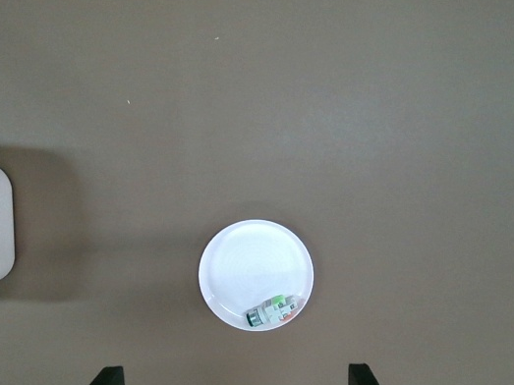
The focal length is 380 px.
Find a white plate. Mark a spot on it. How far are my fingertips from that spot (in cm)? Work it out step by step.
Where the fingertips would meet: at (236, 372), depth ≈ 16.4 cm
White plate: at (256, 261), depth ≈ 62.2 cm
Ahead = object depth - fingertip depth = 62.2 - 16.4 = 45.8 cm
Right of the fingertips ≈ 0.2 cm
Down from the fingertips ≈ -1.5 cm
Distance = √(ahead² + right² + down²) = √(45.8² + 0.2² + (-1.5)²) = 45.8 cm
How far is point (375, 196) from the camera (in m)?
0.605
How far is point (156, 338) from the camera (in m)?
0.649
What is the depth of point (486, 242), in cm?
61.1
